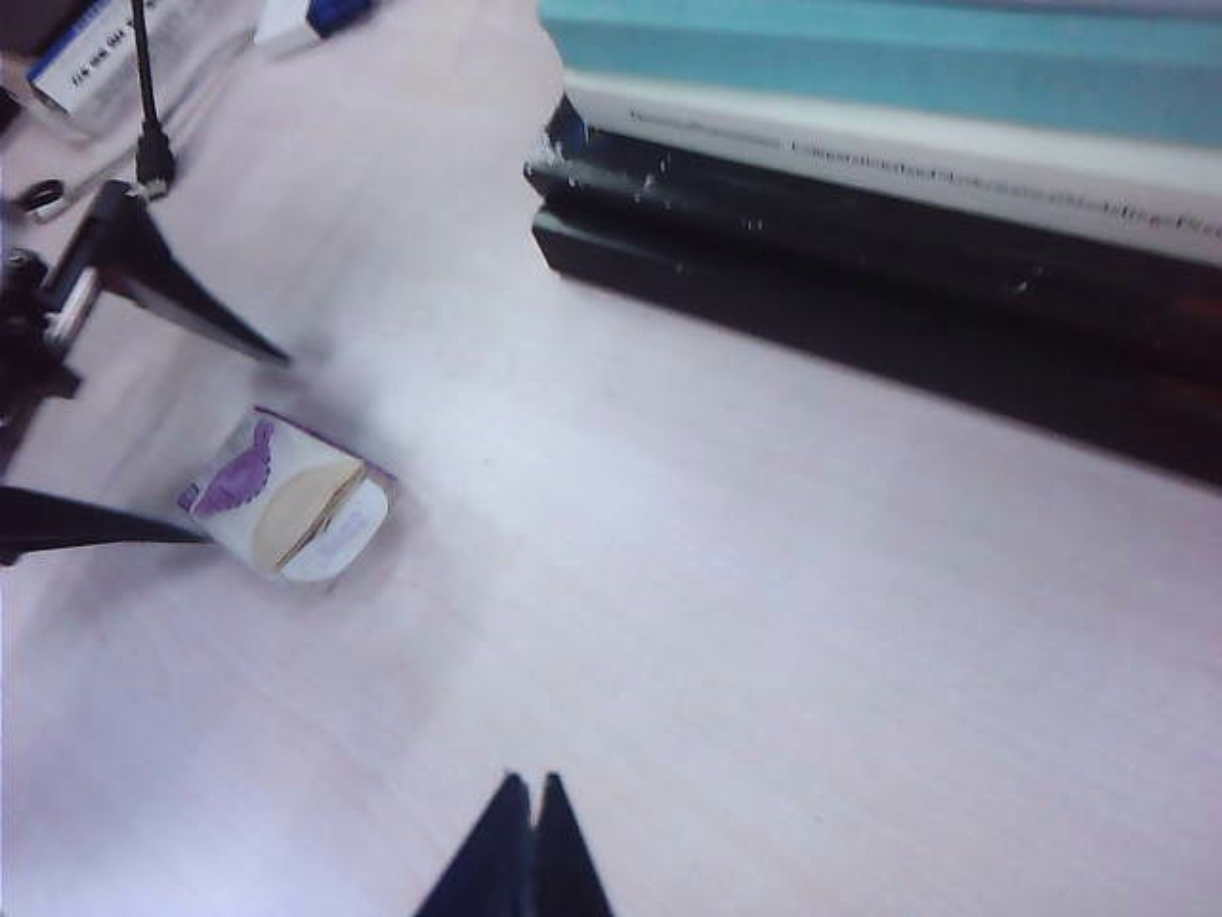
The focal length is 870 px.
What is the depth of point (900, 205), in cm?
25.3
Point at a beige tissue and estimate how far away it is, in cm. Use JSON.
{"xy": [317, 512], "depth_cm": 31.8}
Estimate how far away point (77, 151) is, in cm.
56.6
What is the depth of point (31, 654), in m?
0.382
